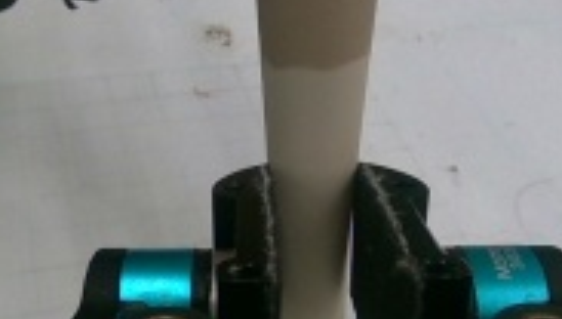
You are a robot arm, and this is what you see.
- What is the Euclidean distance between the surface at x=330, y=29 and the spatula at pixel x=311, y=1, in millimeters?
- 4 millimeters
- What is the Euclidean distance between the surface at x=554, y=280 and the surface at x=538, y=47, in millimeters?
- 398 millimeters
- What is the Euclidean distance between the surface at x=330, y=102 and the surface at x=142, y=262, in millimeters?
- 31 millimeters
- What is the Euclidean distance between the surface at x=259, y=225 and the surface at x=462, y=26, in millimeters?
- 396 millimeters
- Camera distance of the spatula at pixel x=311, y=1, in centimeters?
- 8.1 centimeters
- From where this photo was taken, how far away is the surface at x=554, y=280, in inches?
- 3.1 inches
